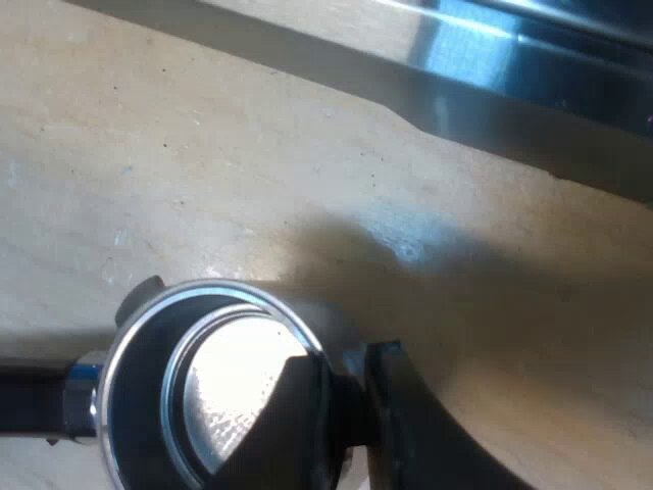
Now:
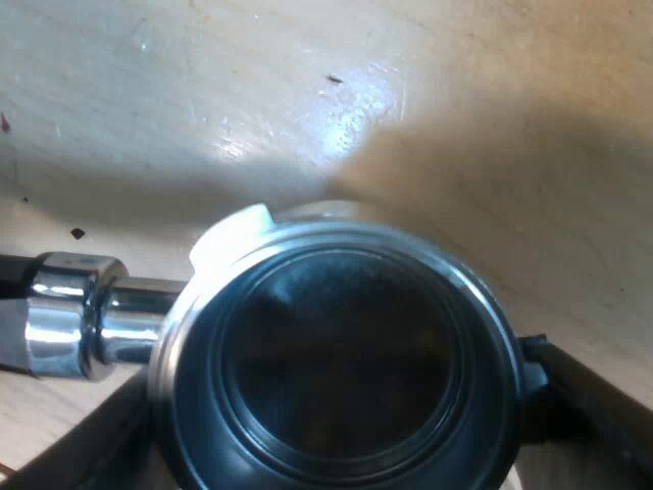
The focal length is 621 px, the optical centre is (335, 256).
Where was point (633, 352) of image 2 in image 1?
out of view
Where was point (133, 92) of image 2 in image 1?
[100, 316]
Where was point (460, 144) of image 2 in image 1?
hidden
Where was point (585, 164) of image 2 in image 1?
[495, 380]
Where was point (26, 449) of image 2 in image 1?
out of view
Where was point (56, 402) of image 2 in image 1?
out of view
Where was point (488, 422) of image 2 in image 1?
on the gripper
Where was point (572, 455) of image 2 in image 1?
on the gripper
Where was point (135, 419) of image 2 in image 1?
on the gripper
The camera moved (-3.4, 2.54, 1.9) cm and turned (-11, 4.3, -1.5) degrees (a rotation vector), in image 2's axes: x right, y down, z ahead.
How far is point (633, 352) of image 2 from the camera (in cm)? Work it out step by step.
Match in image 1: out of view, so can't triangulate
Estimated depth ≈ 17.6 cm
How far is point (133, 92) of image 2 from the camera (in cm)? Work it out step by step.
Match in image 1: (100, 316)
Lens distortion: small
Corrected for the turn = (100, 316) rotated by (11, -4.3, 1.5) degrees = (45, 189)
Shift in y = 189 − 92 = 97 px
Pixels from centre = 189 − 256 = -67 px
Depth = (focal length × move down − pixels from centre × move ahead) / shift = (621 × 2.54 − (-67) × 1.9) / 97 = (1577.34 − (-127.3)) / 97 = 1704.64 / 97 = 17.6 cm
